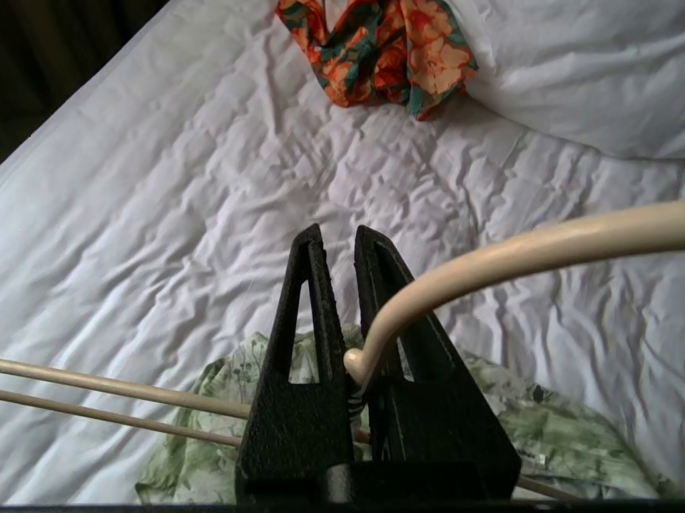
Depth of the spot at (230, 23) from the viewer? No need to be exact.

82 cm.

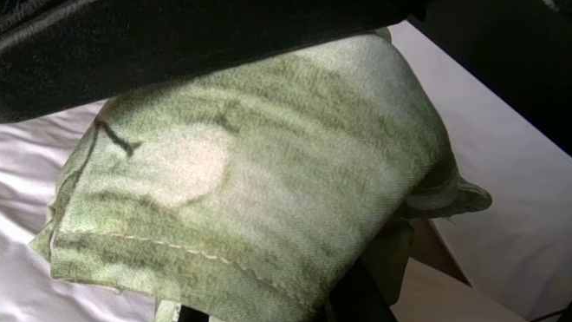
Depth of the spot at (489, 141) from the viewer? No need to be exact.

114 cm.

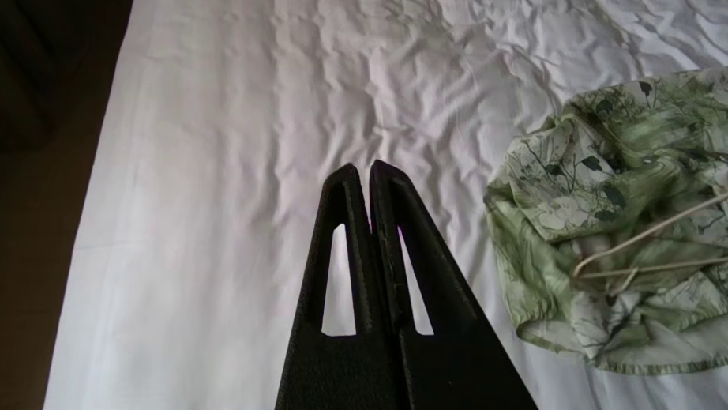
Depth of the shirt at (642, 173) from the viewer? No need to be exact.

59 cm.

